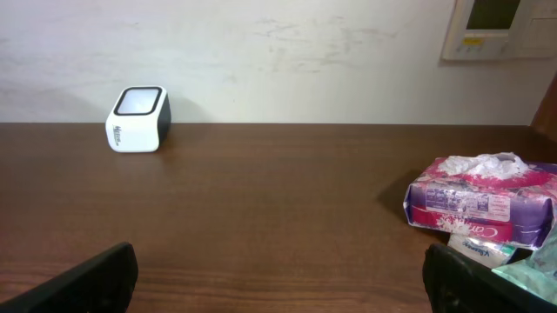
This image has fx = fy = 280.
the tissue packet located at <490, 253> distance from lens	28 centimetres.
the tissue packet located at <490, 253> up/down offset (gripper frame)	14 centimetres down.
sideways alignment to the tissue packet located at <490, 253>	22 centimetres to the right.
